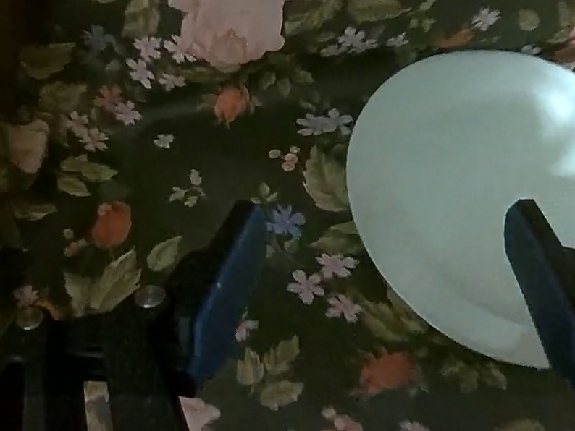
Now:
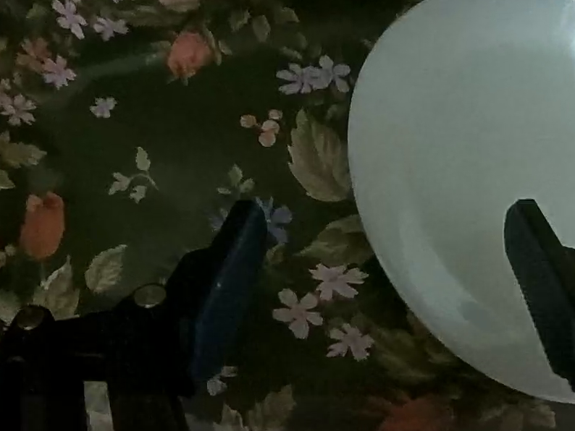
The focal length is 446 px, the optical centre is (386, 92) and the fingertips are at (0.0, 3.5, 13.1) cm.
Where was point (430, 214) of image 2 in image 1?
[409, 222]
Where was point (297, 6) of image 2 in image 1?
[312, 70]
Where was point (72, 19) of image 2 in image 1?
[142, 74]
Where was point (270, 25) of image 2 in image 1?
[291, 84]
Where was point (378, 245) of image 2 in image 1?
[368, 243]
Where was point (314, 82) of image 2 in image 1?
[324, 127]
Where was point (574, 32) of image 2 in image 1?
[536, 86]
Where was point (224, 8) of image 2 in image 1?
[257, 70]
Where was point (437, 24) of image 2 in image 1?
[420, 82]
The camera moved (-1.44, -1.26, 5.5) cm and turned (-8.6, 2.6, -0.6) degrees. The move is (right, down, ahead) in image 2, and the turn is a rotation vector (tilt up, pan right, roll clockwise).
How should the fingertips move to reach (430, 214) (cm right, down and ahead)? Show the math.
Match in image 1: (409, 222)
Lens distortion: small
Corrected for the turn = (409, 222) rotated by (8.6, -2.6, 0.6) degrees = (387, 152)
Shift in y = 152 − 214 = -62 px
Pixels from centre = 152 − 92 = 60 px
Depth = (focal length × move down − pixels from centre × move ahead) ÷ shift = (446 × (-1.26) − 60 × 5.5) ÷ (-62) = (-561.96 − 330) ÷ (-62) = -891.96 ÷ (-62) = 14.4 cm
Right of the camera ≈ 1.5 cm
Down from the camera ≈ 4.1 cm
From the fingertips = (right, down, depth) − fingertips = (1.5, 4.1, 14.4) − (0.0, 3.5, 13.1) = (1.5, 0.6, 1.3) cm
Is that point where the fingertips would close? maybe
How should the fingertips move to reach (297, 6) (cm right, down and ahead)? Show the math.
Match in image 1: (312, 70)
Lens distortion: small
Corrected for the turn = (312, 70) rotated by (8.6, -2.6, 0.6) degrees = (290, 0)
Shift in x = 290 − 297 = -7 px, too small to triangulate
Depth ≈ 17.2 cm
Right of the camera = (x − centre x) × depth ÷ focal length = (297 − 386) × 17.2 ÷ 446 = -3.4 cm
Down from the camera = (y − centre y) × depth ÷ focal length = (6 − 92) × 17.2 ÷ 446 = -3.3 cm
From the fingertips = (right, down, depth) − fingertips = (-3.4, -3.3, 17.2) − (0.0, 3.5, 13.1) = (-3.4, -6.8, 4.1) cm
Is that point where the fingertips would close? no
